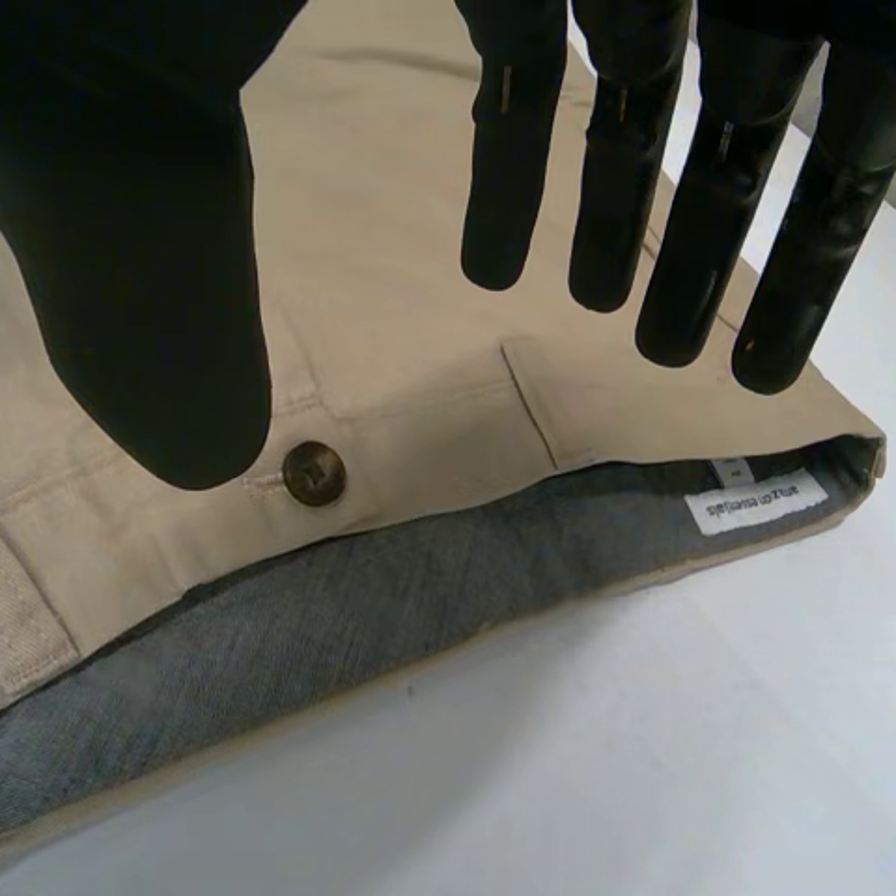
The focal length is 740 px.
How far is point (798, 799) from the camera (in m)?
0.216
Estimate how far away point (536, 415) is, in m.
0.236
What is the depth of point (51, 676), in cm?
14.4
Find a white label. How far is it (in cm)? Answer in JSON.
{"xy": [762, 501], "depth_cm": 28.1}
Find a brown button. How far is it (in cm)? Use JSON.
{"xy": [312, 473], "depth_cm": 19.4}
